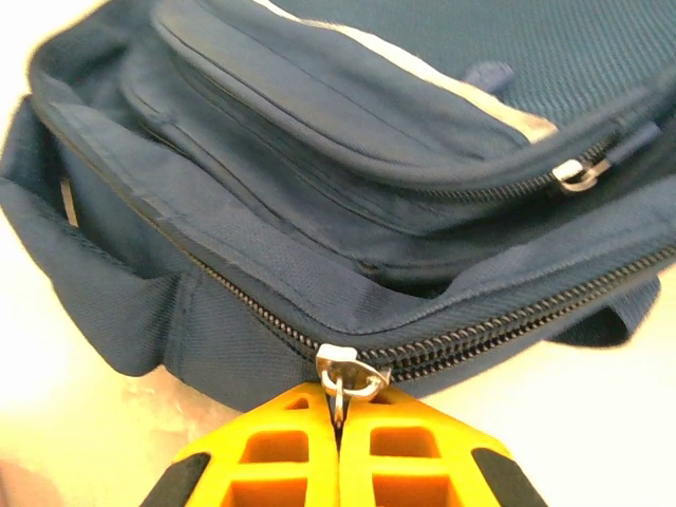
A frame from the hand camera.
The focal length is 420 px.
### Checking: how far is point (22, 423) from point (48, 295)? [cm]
5.7

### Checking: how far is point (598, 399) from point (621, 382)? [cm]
1.3

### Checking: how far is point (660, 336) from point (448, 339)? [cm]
15.0

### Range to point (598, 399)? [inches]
6.4

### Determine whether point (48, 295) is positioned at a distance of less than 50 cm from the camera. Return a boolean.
true

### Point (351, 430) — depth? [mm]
69

